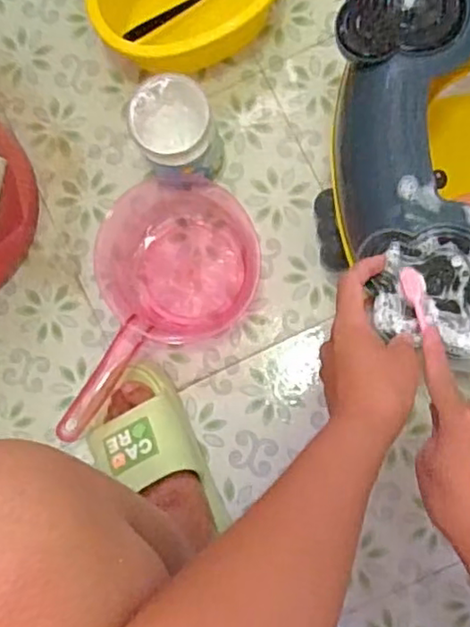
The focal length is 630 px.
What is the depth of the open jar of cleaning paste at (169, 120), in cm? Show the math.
Edge pixels: (175, 74), (175, 179)
Real size ≈ 11.1 cm
Apparent size = 179 − 74 = 105 px
Depth = focal length × real size ÷ apparent size = 630 × 11.1 ÷ 105 = 66.6 cm
